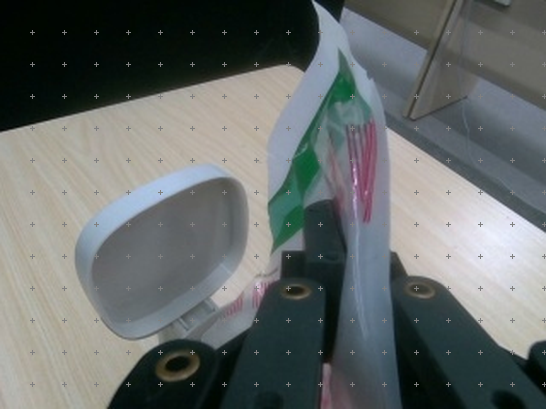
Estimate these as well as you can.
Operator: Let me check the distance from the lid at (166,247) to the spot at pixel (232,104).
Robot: It comes to 39.1 centimetres.
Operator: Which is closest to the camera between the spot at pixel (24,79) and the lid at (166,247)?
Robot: The lid at (166,247).
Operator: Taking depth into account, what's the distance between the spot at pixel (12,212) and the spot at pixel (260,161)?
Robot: 24.5 centimetres
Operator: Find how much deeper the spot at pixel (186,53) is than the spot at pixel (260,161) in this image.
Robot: 53.8 centimetres.
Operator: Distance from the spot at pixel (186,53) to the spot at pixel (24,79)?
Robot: About 37.1 centimetres apart.
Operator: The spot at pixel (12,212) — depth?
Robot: That's 35.2 centimetres.
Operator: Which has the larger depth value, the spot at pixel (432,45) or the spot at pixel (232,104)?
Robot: The spot at pixel (432,45), it's more distant.
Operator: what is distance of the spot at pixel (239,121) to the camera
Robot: Its depth is about 49.1 centimetres.
